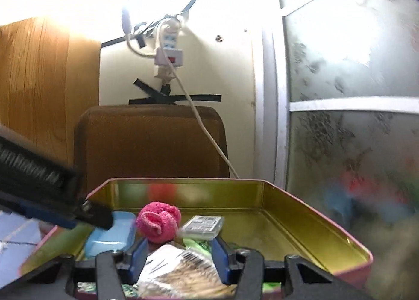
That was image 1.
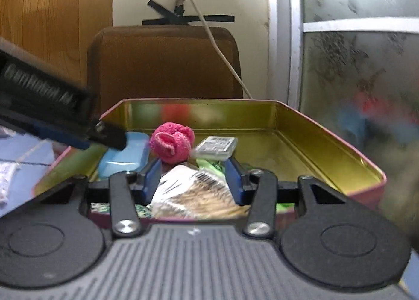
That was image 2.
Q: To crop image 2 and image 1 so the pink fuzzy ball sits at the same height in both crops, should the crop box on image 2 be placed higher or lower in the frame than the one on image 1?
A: Higher.
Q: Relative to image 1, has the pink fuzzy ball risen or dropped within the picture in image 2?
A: Risen.
